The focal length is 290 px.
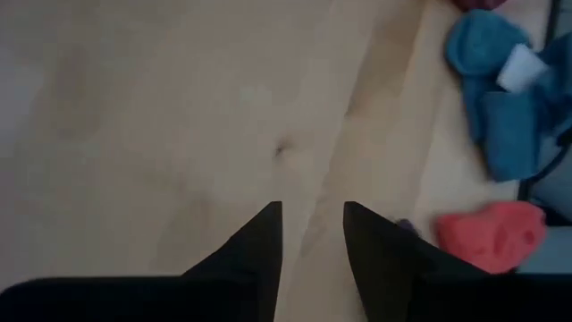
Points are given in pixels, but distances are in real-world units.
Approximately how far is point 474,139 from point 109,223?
29.5 cm

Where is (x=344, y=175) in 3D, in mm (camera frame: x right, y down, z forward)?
(41, 9, 212)

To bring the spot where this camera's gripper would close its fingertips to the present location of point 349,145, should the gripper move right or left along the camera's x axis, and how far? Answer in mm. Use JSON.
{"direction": "right", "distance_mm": 35}

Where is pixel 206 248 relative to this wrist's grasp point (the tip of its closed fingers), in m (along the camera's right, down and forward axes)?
(-0.059, 0.031, 0.062)

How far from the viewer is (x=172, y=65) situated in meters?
0.174

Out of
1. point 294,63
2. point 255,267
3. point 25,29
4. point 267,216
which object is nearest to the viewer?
point 255,267

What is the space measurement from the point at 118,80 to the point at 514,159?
0.309 m

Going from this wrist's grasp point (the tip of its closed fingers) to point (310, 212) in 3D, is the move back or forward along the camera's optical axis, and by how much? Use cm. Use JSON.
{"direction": "forward", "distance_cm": 9.0}

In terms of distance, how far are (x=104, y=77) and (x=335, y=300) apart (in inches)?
7.95

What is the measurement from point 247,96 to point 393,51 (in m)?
0.134

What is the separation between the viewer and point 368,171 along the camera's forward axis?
0.220 meters

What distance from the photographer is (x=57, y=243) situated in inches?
5.76

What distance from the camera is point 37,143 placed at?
147 mm

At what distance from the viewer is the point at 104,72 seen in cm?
16.0

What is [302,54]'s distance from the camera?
207 millimetres

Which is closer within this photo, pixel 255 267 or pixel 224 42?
pixel 255 267

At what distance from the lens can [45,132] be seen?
148 millimetres

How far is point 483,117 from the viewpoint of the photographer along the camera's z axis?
0.257 meters

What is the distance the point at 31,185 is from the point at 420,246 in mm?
178

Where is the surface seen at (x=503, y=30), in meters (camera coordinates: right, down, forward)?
(0.200, -0.124, 0.266)

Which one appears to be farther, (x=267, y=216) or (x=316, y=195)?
(x=316, y=195)

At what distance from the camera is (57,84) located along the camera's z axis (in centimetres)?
15.2

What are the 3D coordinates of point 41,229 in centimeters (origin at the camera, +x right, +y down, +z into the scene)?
(-12.4, 3.3, 14.4)

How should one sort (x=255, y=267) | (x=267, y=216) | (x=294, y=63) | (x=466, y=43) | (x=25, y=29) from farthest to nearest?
(x=466, y=43) > (x=294, y=63) > (x=25, y=29) > (x=267, y=216) > (x=255, y=267)

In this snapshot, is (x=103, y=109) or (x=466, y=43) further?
(x=466, y=43)

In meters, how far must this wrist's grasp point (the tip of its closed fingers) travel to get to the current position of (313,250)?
0.097
